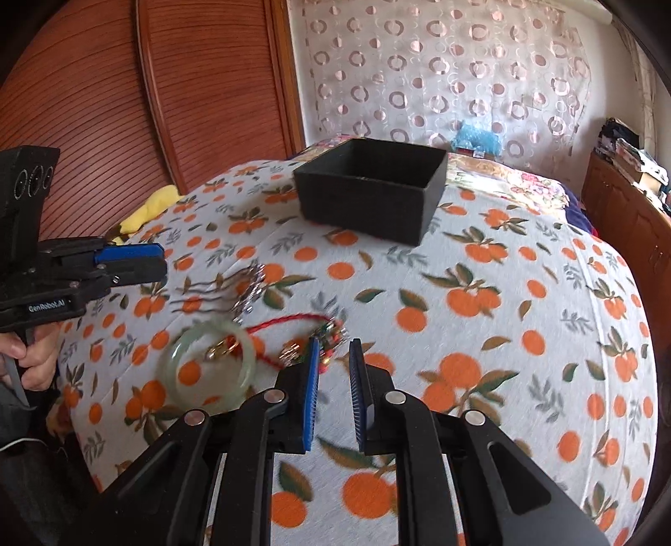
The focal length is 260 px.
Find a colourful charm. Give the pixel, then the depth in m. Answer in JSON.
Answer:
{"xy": [327, 334], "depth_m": 0.160}

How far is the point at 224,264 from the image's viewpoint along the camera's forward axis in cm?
23.1

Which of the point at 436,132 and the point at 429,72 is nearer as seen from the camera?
the point at 429,72

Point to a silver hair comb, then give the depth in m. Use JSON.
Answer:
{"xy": [256, 281], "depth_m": 0.199}

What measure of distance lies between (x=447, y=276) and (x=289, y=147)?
1.372 metres

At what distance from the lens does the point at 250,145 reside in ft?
3.415

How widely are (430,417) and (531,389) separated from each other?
10.9 centimetres

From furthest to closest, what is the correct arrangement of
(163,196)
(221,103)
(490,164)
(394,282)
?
1. (490,164)
2. (221,103)
3. (163,196)
4. (394,282)

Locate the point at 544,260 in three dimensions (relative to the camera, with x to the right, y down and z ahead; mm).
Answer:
(204, -22, 188)

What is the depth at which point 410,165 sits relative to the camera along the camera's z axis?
27.9 cm

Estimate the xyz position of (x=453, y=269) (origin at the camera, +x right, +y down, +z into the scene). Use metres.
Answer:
(0.097, -0.012, 0.195)

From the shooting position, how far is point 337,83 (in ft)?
5.458

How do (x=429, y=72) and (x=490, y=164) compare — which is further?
(x=429, y=72)

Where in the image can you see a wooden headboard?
[105, 105]

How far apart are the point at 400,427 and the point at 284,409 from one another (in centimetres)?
3.7

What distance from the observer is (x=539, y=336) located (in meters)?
0.139

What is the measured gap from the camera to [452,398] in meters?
0.125

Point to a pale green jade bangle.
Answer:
(209, 363)

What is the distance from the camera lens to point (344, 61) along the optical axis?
1493mm

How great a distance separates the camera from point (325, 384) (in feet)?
0.467

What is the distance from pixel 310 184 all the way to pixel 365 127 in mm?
2056
